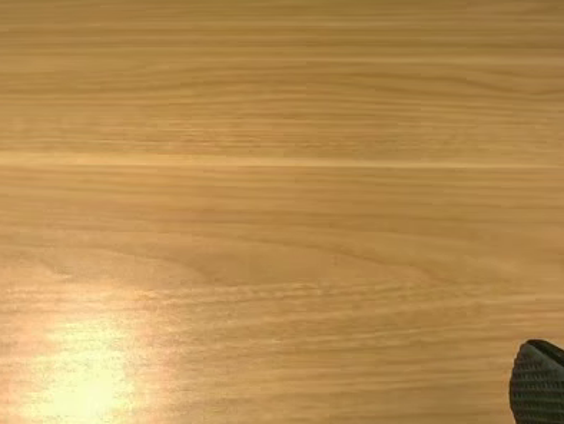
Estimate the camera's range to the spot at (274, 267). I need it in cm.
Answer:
26.2 centimeters
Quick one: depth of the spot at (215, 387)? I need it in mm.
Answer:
219 millimeters
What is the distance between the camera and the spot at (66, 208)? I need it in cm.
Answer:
27.6 centimeters
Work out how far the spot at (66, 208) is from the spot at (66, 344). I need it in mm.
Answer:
78 millimeters
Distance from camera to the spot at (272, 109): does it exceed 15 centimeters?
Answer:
yes
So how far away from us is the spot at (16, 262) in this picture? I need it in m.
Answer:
0.251 meters
